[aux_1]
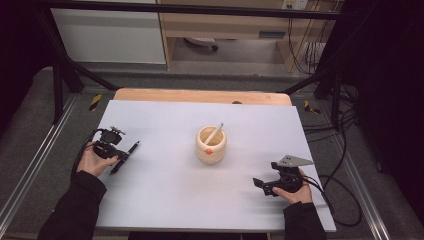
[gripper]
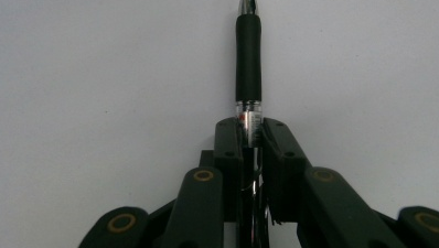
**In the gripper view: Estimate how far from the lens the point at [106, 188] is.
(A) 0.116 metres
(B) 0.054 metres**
A

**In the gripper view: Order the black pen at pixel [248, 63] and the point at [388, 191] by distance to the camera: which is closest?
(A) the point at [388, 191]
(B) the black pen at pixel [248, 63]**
B

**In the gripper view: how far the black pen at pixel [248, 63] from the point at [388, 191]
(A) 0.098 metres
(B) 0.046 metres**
A

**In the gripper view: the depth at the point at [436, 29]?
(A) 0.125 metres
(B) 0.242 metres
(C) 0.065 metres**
A

